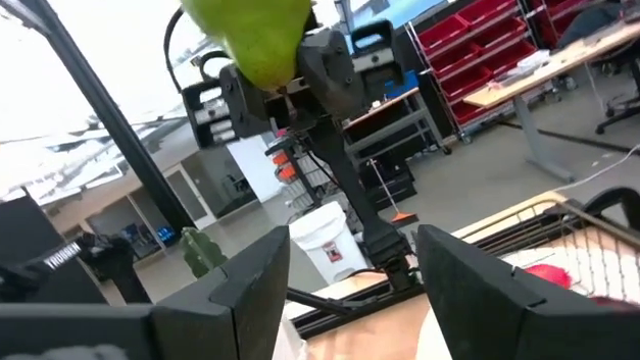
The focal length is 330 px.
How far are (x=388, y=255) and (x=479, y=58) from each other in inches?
155.57

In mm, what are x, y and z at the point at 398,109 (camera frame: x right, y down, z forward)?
(1015, -911, 4266)

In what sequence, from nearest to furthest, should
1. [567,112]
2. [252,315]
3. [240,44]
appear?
[252,315] → [240,44] → [567,112]

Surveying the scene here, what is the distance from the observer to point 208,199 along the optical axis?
5.134m

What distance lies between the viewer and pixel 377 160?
3896 mm

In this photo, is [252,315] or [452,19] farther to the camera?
[452,19]

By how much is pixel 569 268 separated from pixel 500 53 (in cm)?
402.0

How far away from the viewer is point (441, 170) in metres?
3.910

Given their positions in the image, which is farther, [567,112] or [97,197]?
[97,197]

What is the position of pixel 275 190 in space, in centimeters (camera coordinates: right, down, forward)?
(-72.1, 16.4, 529.8)

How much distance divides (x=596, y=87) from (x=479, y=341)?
12.800ft

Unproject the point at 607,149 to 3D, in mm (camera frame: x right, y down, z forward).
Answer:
(2145, -228, 2430)

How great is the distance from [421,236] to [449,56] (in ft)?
14.508

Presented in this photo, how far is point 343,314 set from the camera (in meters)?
0.712

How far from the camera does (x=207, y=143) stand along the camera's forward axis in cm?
28.4

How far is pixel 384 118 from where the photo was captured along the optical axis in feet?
14.172

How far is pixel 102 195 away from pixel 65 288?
120.73 inches

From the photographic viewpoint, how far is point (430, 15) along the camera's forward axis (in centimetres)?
394.8

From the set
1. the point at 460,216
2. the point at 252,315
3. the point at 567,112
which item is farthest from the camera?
the point at 567,112

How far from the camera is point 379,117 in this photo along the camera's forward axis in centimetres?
433.0

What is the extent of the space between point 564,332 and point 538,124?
423.6cm

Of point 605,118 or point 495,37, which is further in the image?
point 495,37

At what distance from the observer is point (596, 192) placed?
205.3 cm
